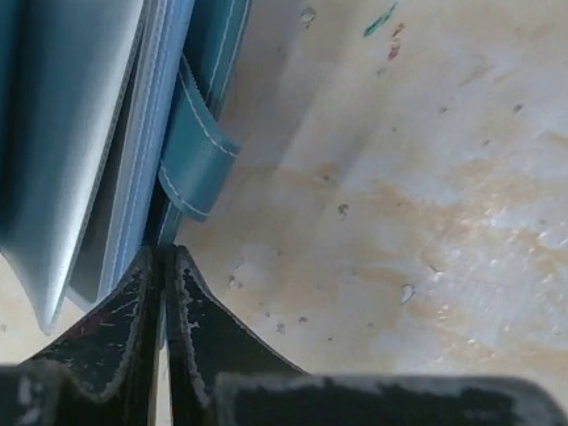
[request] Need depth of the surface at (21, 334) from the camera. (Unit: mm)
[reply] Roughly 202 mm from the viewpoint.
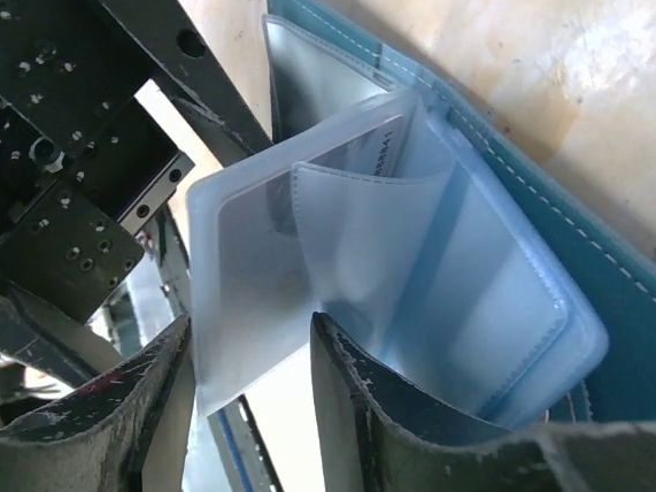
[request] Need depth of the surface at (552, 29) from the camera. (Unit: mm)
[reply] Roughly 94 mm from the viewpoint.
